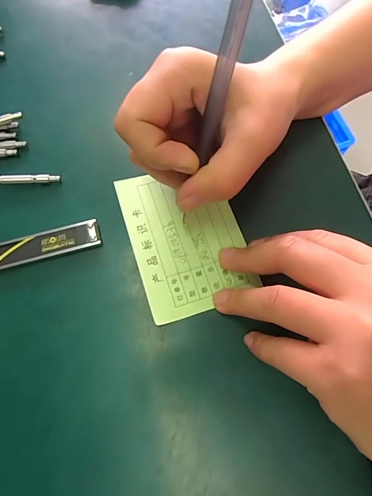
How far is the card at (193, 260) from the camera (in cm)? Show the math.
Opposite edges: (147, 175), (189, 317)
Real span ≈ 9.1 cm
Span in the image = √((189 − 147)² + (317 − 175)²) = 148 px
Focal length ≈ 330 px
Depth = focal length × real span / span in the image = 330 × 9.1 / 148 = 20.3 cm
